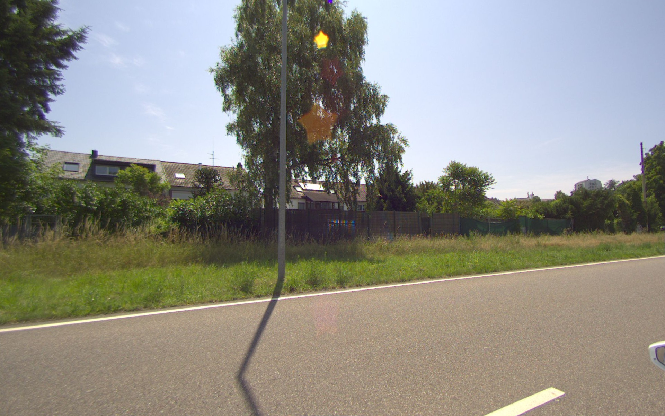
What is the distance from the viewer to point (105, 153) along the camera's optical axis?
44937 millimetres

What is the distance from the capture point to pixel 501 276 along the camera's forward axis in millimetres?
8603

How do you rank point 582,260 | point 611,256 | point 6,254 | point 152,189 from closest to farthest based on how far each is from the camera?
point 6,254 < point 582,260 < point 611,256 < point 152,189

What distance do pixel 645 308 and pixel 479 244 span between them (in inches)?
388

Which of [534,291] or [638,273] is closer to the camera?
[534,291]

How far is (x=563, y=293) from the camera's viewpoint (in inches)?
262

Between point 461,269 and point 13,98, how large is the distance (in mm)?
19228

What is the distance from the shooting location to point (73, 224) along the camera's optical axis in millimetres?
14461

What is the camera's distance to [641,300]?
20.4 ft

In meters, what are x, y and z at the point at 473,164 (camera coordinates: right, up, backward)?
(10.18, 3.25, -25.00)

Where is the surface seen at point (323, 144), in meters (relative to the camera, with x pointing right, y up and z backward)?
(-0.74, 3.96, -21.40)

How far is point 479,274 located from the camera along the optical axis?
8.90m

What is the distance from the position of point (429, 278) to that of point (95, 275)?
7.43 m

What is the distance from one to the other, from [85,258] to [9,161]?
8772 mm

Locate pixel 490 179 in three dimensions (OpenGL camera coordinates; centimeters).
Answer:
(1149, 217, -2515)

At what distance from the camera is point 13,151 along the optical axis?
13.7 metres

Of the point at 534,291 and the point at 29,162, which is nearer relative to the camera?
the point at 534,291

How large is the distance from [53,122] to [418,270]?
18879 mm

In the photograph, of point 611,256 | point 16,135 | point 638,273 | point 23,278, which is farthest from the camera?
point 16,135

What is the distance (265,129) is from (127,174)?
2956 centimetres

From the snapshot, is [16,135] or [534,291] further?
[16,135]

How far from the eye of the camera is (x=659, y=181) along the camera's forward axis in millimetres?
52283

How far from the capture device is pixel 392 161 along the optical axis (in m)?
19.4
